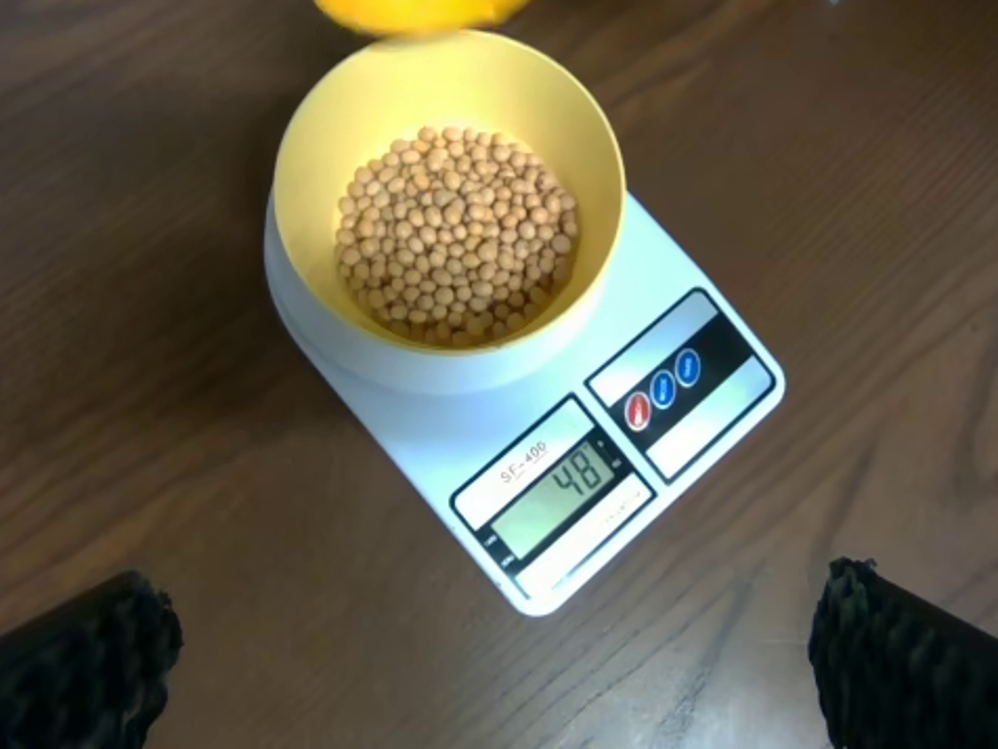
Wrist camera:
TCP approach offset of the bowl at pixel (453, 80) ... 20.9cm
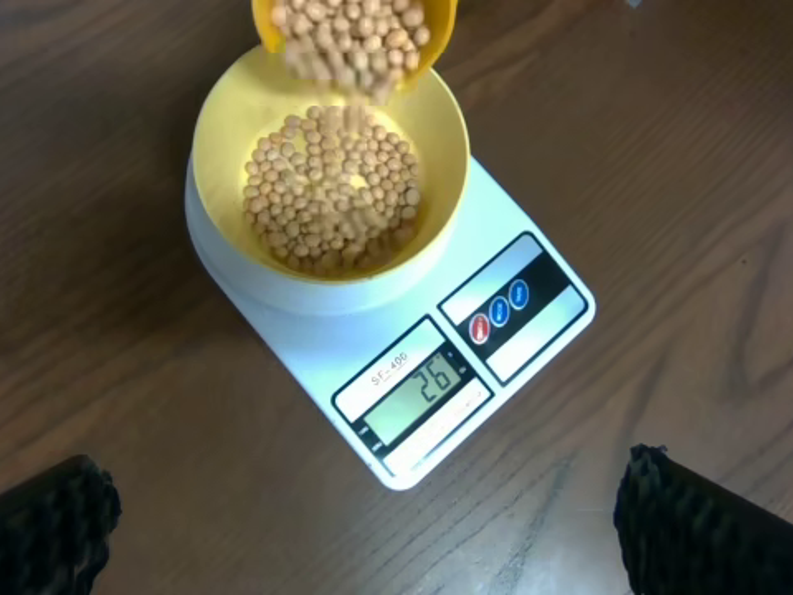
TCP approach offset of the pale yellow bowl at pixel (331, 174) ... 19.6cm
